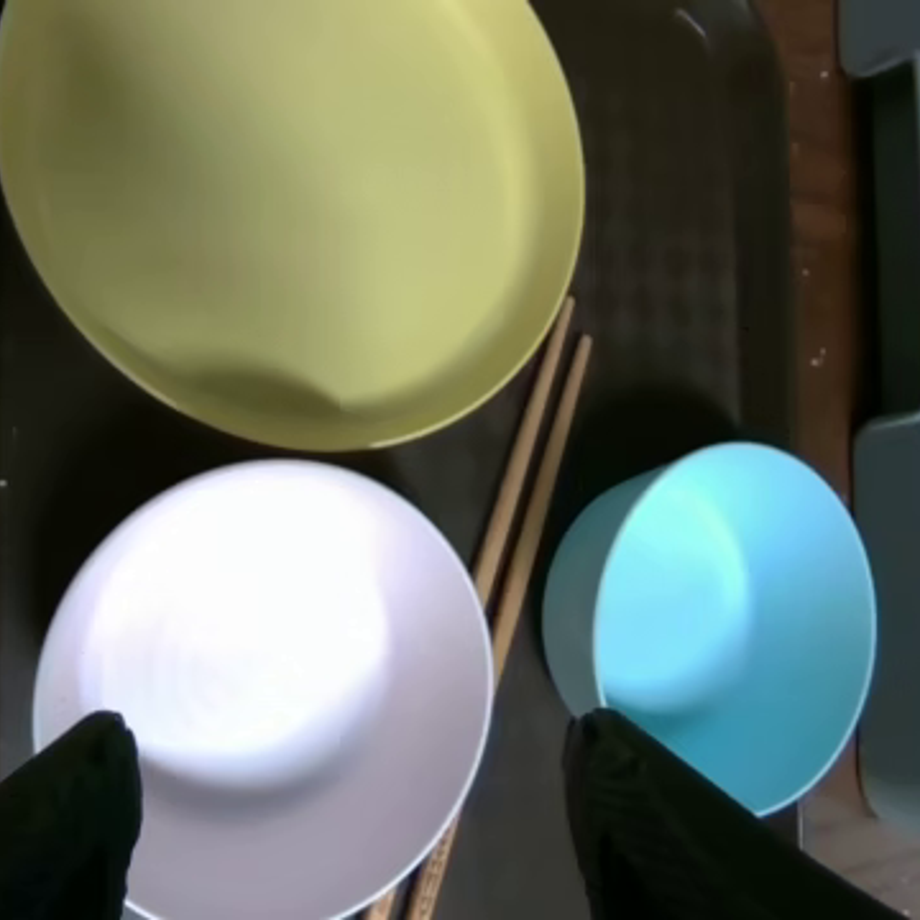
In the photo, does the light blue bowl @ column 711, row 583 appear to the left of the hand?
no
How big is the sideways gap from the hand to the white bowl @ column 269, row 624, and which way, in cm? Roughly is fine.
It's 2cm to the left.
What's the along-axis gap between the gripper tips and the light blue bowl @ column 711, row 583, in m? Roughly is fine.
0.19m.
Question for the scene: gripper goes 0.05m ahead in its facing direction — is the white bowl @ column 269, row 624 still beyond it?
yes
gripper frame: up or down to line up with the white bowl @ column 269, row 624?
It's down.
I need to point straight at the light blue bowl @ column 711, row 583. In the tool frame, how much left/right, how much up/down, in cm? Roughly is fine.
You'd move 14cm to the right and 11cm down.
